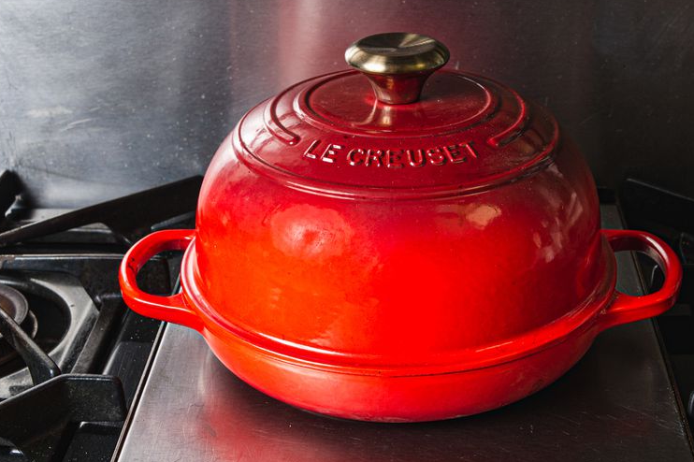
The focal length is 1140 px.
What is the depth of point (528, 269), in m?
0.608
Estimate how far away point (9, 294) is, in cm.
78.0
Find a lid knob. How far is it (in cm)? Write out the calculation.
Pixel: (397, 64)
Opposite edges: (348, 63), (447, 61)
Size in the image = sqrt((447 - 348)**2 + (63 - 61)**2) = 99 px
Real size ~ 5.5 cm
Depth = focal length * real size / size in the image = 1140 * 5.5 / 99 = 63.3 cm
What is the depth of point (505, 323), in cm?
61.1
